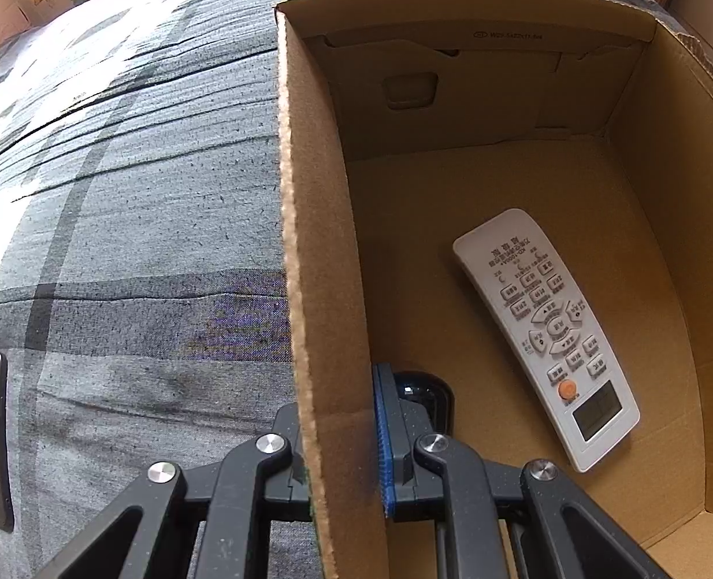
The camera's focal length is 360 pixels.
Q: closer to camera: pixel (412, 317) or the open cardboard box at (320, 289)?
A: open cardboard box at (320, 289)
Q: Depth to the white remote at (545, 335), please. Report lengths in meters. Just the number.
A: 0.146
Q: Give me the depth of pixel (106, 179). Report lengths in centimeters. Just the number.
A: 23.7
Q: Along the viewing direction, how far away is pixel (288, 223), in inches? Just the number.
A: 3.0
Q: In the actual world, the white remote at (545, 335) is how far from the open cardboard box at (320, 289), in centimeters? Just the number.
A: 11.7
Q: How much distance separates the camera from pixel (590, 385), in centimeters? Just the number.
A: 13.9
